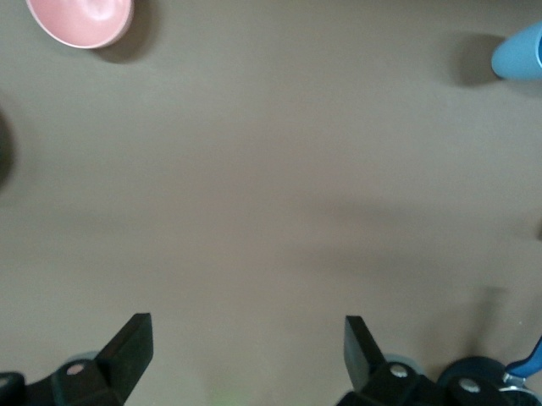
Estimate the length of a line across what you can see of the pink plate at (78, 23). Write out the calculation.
Actual span: about 12.0 cm
Edges: (39, 24), (129, 24)
Span in pixels = 129 - 39 = 90 px
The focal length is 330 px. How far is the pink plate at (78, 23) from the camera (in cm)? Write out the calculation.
Distance = focal length * actual span / span in pixels = 330 * 12.0 / 90 = 44.0 cm
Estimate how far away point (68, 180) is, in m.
0.54
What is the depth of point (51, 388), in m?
0.10
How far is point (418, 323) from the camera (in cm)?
62.0
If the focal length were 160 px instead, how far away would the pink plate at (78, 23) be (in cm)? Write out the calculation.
Distance = focal length * actual span / span in pixels = 160 * 12.0 / 90 = 21.3 cm
